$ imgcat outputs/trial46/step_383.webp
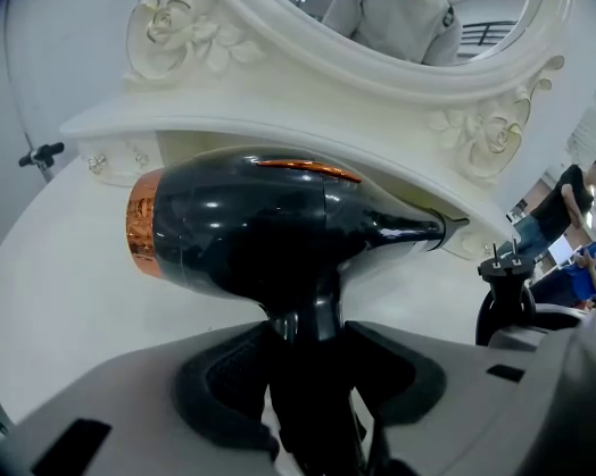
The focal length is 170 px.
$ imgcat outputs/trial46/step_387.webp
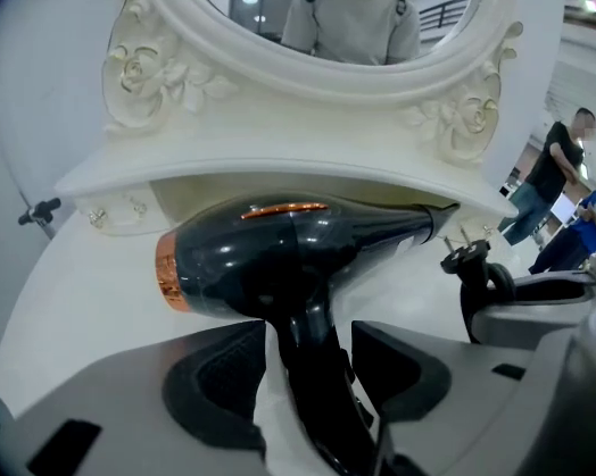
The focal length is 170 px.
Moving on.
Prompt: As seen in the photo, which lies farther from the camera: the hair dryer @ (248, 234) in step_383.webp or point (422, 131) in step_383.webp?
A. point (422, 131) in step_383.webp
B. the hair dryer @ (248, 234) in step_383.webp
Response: A. point (422, 131) in step_383.webp

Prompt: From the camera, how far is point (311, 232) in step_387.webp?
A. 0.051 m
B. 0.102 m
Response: B. 0.102 m

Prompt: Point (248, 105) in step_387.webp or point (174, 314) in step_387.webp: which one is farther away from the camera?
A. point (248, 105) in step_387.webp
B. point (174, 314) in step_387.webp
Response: A. point (248, 105) in step_387.webp

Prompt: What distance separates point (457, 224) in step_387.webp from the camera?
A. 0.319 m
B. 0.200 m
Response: B. 0.200 m

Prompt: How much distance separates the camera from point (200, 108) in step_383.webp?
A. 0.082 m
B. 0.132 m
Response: B. 0.132 m

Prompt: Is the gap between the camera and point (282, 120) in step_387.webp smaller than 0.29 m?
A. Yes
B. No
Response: A. Yes

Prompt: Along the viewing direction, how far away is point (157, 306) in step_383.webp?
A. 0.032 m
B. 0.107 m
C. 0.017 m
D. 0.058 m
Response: B. 0.107 m

